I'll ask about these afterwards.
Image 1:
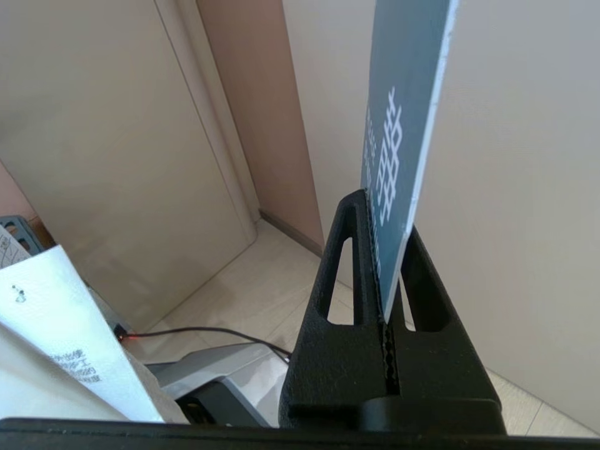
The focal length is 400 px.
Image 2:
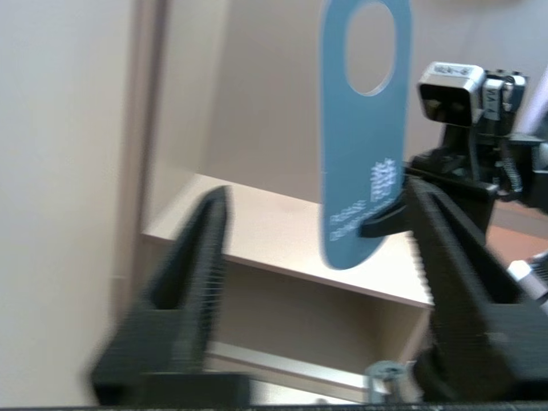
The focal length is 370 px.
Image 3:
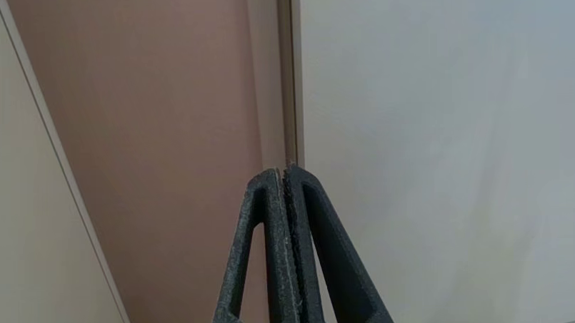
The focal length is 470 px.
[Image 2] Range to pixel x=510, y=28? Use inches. 42.7 inches.
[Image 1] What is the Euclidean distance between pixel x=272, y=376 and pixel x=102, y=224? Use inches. 19.0 inches.
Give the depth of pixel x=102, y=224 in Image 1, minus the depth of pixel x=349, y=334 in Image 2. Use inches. -16.9 inches.
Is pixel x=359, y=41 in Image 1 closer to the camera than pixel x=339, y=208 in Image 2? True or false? False.
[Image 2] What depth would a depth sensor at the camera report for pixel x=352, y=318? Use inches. 53.4 inches.
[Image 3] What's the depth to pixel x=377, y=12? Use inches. 21.2 inches.
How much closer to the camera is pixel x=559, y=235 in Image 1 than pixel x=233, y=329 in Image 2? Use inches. 27.6 inches.
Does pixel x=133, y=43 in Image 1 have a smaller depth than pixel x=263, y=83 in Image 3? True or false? False.
